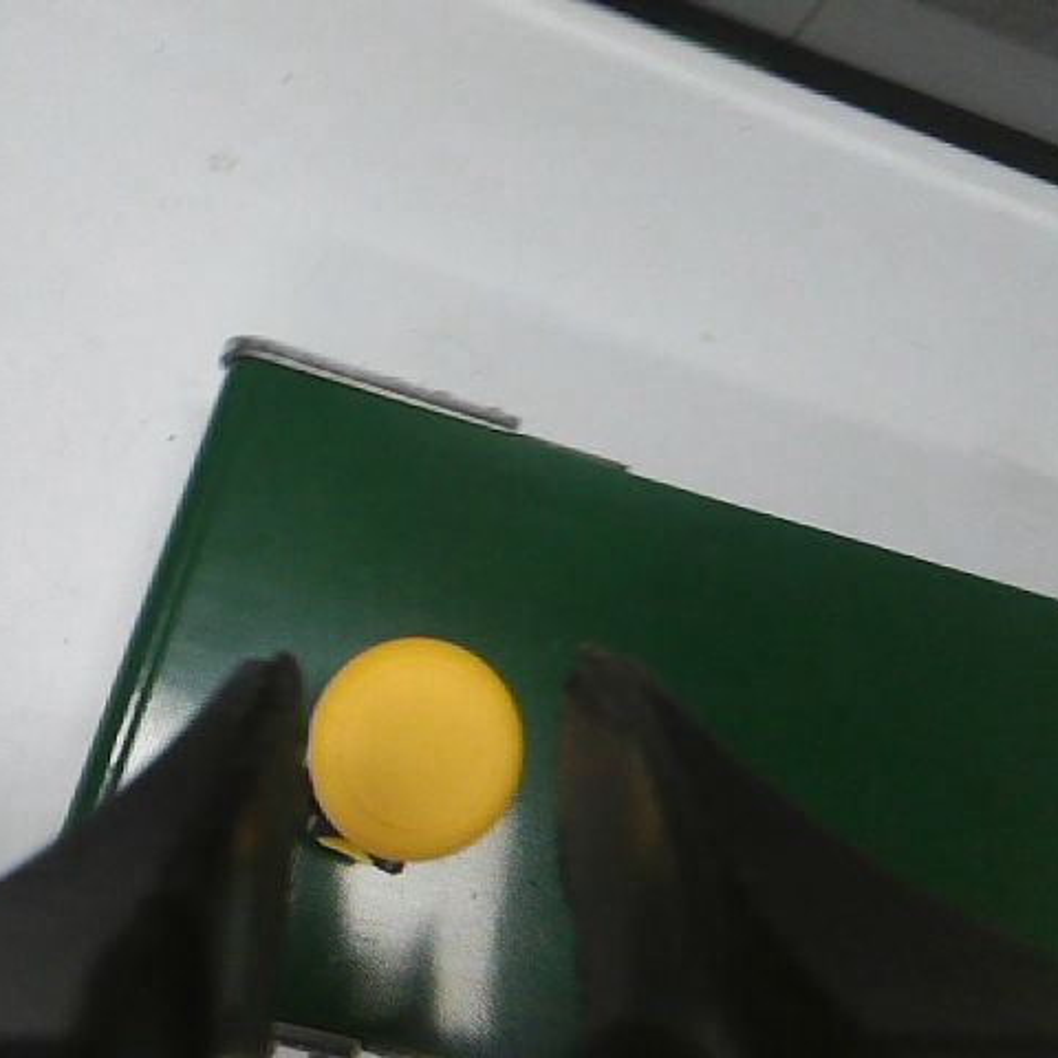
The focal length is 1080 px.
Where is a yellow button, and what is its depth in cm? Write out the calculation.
Position in the image: (417, 726)
Edge pixels: (416, 638), (416, 858)
Size in pixels = 858 − 638 = 220 px
Physical size ≈ 3.3 cm
Distance from the camera = focal length × physical size ÷ size in pixels = 1080 × 3.3 ÷ 220 = 16.2 cm
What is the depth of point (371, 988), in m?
0.243
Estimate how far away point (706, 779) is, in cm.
9.5
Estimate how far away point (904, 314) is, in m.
0.402
